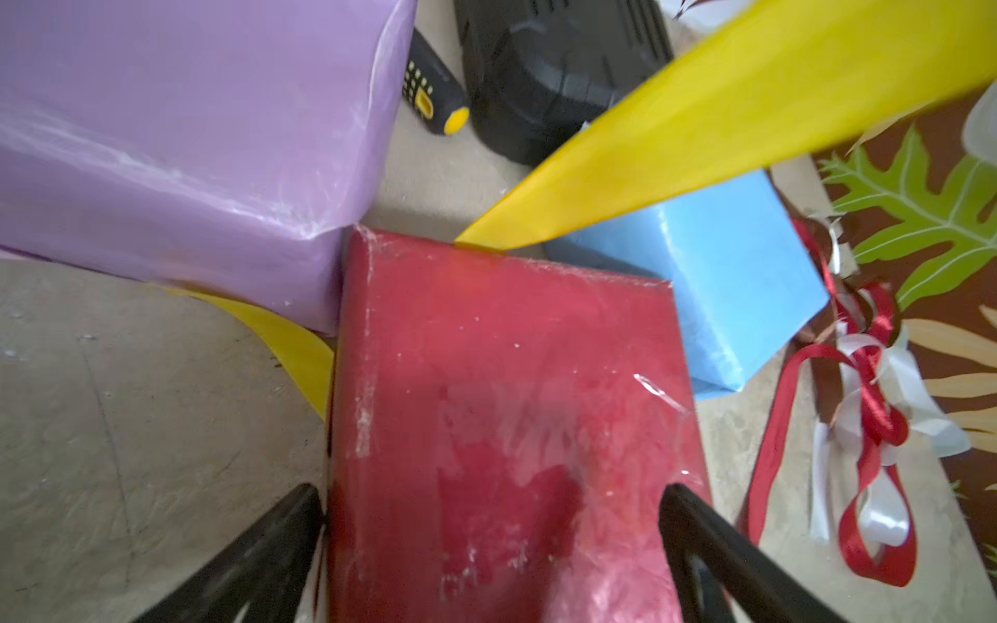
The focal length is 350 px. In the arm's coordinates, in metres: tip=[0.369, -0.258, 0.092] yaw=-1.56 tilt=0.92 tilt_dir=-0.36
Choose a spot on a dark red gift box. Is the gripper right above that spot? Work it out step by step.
Dark red gift box: at (514, 427)
Where the gripper would land: (496, 505)
Gap right in the image ≈ 0.003 m
Gap up in the image ≈ 0.019 m
Image right, in the arm's axes = (cos(yaw), sin(yaw)) = (cos(-1.56), sin(-1.56)) = (0.011, -1.000)
Image up, in the arm's axes = (-sin(yaw), cos(yaw)) = (1.000, 0.011)
Move = gap right · image right + gap up · image up = 0.003 · (0.011, -1.000) + 0.019 · (1.000, 0.011) = (0.019, -0.003) m
New position = tip + move = (0.369, -0.258) + (0.019, -0.003) = (0.388, -0.261) m
Length of the move = √(0.019² + (-0.003)²) = 0.019 m
Lined up (within 0.02 m)? 0.019 < 0.02, so yes
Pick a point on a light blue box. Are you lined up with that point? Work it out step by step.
Light blue box: at (714, 241)
Where the gripper would land: (496, 505)
Gap right in the image ≈ 0.121 m
Gap up in the image ≈ 0.107 m
Image right, in the arm's axes = (cos(yaw), sin(yaw)) = (cos(-1.56), sin(-1.56)) = (0.011, -1.000)
Image up, in the arm's axes = (-sin(yaw), cos(yaw)) = (1.000, 0.011)
Move = gap right · image right + gap up · image up = 0.121 · (0.011, -1.000) + 0.107 · (1.000, 0.011) = (0.108, -0.120) m
New position = tip + move = (0.369, -0.258) + (0.108, -0.120) = (0.477, -0.378) m
Length of the move = √(0.108² + (-0.120)²) = 0.161 m
Lined up (within 0.02 m)? 0.161 ≥ 0.02, so no
